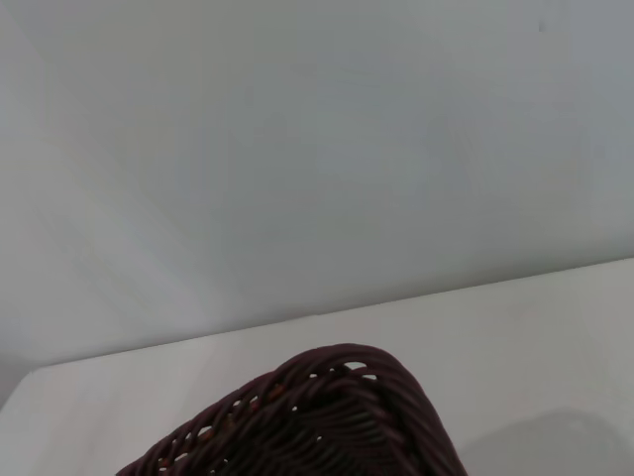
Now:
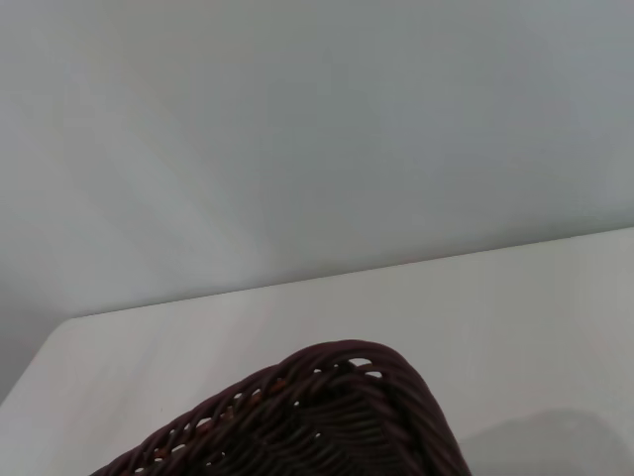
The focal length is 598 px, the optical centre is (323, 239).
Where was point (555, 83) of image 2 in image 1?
[486, 141]
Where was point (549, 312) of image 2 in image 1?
[492, 355]
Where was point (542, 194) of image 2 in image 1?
[485, 240]
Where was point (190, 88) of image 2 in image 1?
[145, 150]
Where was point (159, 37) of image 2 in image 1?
[113, 105]
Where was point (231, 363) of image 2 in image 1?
[195, 411]
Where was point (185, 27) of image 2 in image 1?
[137, 96]
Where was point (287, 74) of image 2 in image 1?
[237, 136]
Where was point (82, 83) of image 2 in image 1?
[41, 148]
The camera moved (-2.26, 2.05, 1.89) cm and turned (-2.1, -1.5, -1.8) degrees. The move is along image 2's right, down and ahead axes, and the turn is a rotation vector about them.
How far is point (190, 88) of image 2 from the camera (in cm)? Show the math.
In image 1: (145, 150)
Lens distortion: small
Without the rotation = (145, 150) rotated by (2.1, 1.5, 1.8) degrees = (164, 123)
Shift in y = 123 - 88 = 35 px
Pixels from centre = 123 - 239 = -116 px
Depth = (focal length × move down - pixels from centre × move ahead) / shift = (598 × 2.05 - (-116) × 1.89) / 35 = (1225.9 - (-219.24)) / 35 = 1445.14 / 35 = 41.3 cm
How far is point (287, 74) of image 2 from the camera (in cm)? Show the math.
In image 1: (237, 136)
Lens distortion: small
Without the rotation = (237, 136) rotated by (2.1, 1.5, 1.8) degrees = (256, 111)
Shift in y = 111 - 74 = 37 px
Pixels from centre = 111 - 239 = -128 px
Depth = (focal length × move down - pixels from centre × move ahead) / shift = (598 × 2.05 - (-128) × 1.89) / 37 = (1225.9 - (-241.92)) / 37 = 1467.82 / 37 = 39.7 cm
